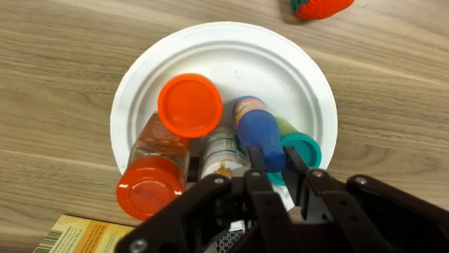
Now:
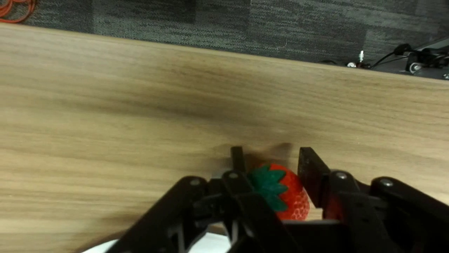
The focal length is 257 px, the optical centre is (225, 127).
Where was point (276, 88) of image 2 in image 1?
out of view
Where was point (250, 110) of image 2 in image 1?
out of view
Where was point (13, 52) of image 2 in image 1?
out of view
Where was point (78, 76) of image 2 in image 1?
out of view
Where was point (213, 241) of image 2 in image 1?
[275, 40]
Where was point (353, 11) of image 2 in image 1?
out of view
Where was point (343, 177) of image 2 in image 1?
on the gripper
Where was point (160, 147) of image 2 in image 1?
out of view
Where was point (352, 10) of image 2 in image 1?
out of view
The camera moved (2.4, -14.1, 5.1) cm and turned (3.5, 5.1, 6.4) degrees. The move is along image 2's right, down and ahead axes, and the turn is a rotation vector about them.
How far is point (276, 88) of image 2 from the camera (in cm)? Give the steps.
Match in image 1: out of view, so can't triangulate
Depth by eye ≈ 16.8 cm
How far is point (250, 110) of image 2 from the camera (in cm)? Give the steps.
Match in image 1: out of view, so can't triangulate
Depth by eye ≈ 17.0 cm
